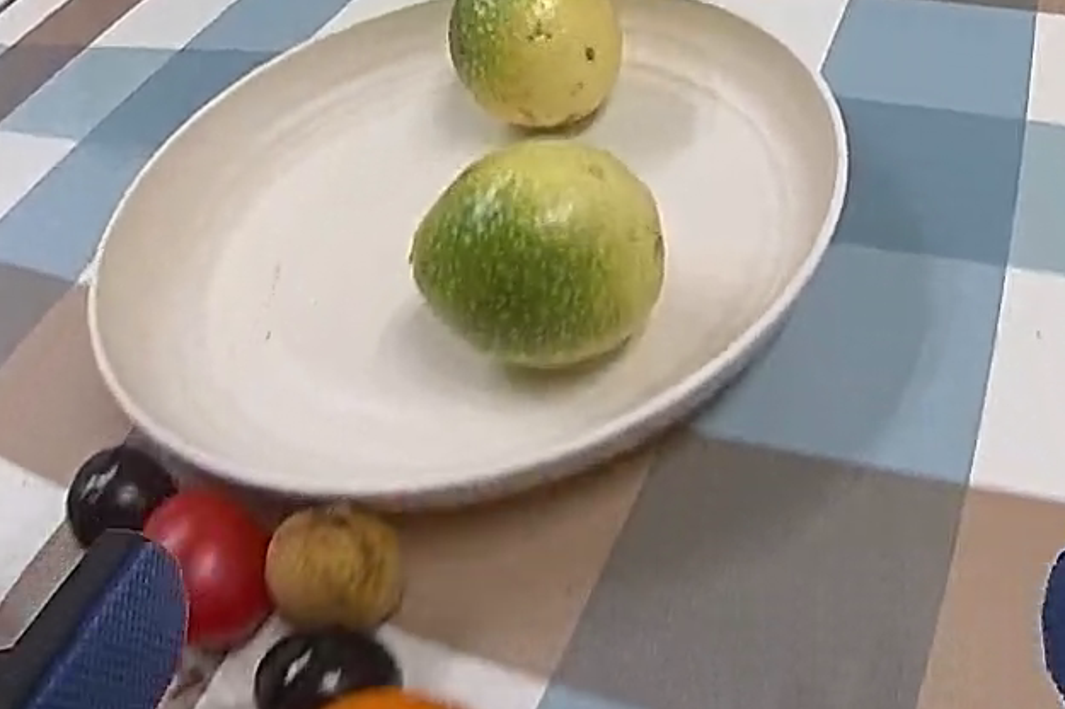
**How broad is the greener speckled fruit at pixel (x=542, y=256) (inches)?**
1.9 in

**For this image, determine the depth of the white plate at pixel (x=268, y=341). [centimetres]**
25.7 cm

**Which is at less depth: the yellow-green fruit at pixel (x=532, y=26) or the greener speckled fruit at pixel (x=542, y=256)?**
the greener speckled fruit

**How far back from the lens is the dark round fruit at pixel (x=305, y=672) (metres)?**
0.162 m

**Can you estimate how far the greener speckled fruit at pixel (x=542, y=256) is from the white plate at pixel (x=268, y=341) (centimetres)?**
9.4 cm

